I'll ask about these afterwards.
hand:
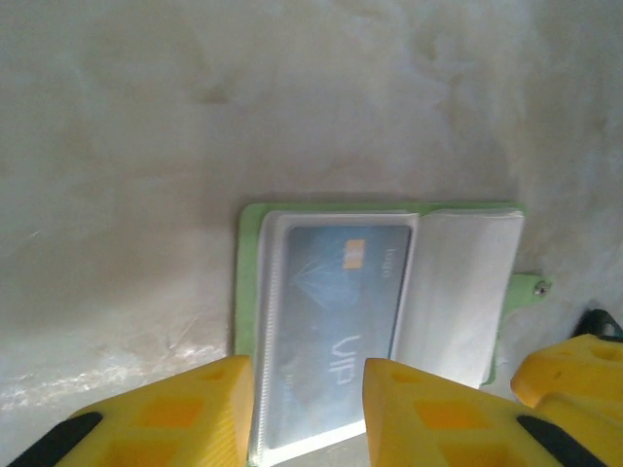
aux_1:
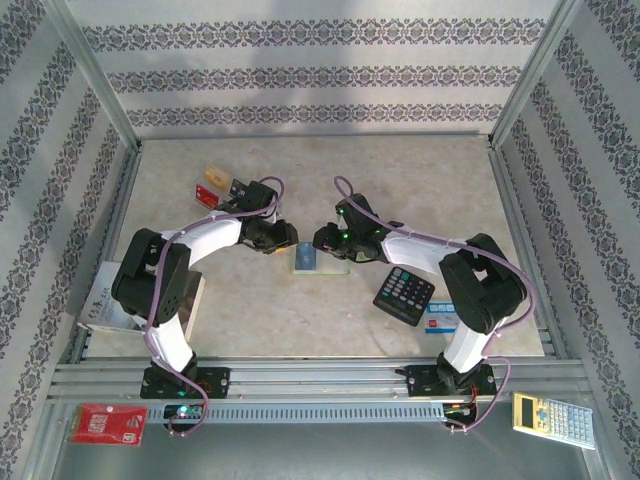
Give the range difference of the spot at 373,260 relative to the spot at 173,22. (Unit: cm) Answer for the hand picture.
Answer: 4.7 centimetres
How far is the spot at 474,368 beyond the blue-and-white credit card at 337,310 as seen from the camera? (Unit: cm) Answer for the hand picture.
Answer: 5.6 centimetres
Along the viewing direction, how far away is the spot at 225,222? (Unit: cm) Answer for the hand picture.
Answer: 11.9 centimetres
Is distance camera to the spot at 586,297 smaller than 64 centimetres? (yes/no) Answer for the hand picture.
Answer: yes
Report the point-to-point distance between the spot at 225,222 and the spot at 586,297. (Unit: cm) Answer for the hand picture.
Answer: 28.2 centimetres
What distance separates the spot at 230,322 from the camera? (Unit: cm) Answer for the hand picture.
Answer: 12.9 centimetres
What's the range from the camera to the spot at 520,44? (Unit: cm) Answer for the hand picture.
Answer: 17.1 centimetres
